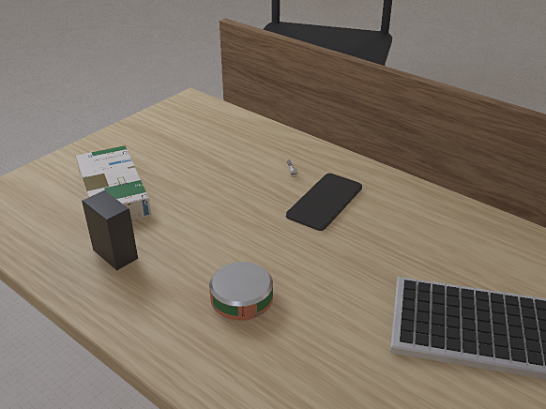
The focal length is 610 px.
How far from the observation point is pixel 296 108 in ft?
4.418

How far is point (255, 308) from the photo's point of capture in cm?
79.0

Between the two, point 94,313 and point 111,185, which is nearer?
point 94,313

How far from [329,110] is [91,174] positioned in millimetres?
523

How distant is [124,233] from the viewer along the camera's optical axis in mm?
859

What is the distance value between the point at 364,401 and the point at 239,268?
24.2 cm

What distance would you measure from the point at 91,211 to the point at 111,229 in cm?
4.2

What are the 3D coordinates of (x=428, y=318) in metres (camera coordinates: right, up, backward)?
(0.199, -0.146, -0.782)

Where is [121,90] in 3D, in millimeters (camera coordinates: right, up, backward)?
(-683, 514, -2757)

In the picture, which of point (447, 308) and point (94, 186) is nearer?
point (447, 308)

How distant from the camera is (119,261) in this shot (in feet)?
2.873

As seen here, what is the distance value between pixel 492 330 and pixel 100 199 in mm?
553

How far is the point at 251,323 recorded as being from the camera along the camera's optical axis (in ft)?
2.620

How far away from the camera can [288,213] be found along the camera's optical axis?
977 mm

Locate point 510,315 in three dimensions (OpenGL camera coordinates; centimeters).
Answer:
(30.6, -14.3, -78.5)

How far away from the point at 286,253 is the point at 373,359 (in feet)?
0.736

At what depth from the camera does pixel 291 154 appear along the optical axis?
1138mm

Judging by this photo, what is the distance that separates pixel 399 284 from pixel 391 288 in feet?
0.057

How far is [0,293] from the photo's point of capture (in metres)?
1.715

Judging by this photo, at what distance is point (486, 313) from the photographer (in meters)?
0.788
